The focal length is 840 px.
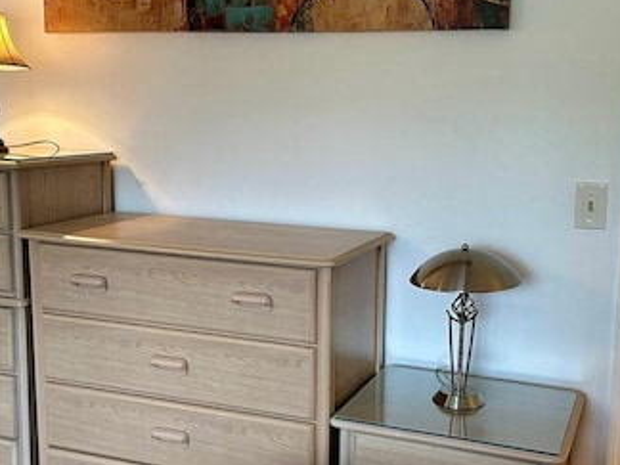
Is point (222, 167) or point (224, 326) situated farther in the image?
point (222, 167)

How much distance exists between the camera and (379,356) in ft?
8.15

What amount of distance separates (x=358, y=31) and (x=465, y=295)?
0.81 meters

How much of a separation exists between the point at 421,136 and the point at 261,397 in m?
0.86

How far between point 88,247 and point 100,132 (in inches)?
24.3

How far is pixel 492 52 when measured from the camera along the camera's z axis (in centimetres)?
229

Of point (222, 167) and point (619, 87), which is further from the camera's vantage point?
point (222, 167)

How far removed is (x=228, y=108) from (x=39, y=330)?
0.87 metres

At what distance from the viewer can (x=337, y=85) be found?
2473 mm

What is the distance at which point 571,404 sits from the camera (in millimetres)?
2198

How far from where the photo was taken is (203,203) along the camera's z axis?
2.70m

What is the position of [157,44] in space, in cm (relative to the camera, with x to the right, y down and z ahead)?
(-48, -59, 268)

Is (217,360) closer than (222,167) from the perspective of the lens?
Yes

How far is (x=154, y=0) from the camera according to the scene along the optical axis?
8.62 feet

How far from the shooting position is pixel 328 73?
2480 mm

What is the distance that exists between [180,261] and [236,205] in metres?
0.47

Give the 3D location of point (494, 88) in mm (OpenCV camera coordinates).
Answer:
(507, -393, 2303)

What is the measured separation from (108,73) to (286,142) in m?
0.66

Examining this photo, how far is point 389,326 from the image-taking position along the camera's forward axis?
2496 mm

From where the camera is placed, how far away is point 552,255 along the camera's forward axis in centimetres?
230

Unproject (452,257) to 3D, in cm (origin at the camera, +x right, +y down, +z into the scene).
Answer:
(37, 6, 216)
